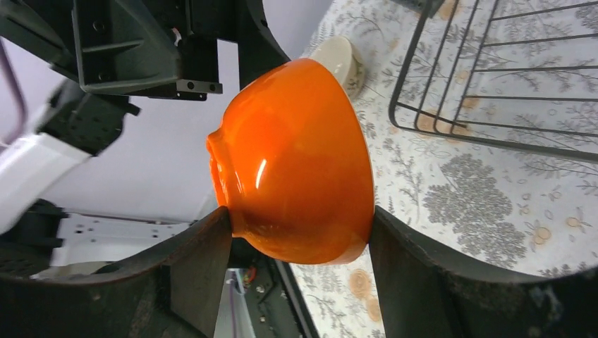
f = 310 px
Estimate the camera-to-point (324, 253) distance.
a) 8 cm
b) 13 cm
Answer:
b
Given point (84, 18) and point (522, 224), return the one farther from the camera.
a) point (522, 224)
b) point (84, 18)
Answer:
a
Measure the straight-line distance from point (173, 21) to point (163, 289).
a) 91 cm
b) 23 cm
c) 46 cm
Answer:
b
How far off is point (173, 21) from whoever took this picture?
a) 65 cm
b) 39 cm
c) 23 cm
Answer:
c
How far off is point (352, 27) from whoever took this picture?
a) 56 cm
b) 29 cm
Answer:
a
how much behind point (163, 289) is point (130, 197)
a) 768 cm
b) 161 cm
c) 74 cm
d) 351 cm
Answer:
c
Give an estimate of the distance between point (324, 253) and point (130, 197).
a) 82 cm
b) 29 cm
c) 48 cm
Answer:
a
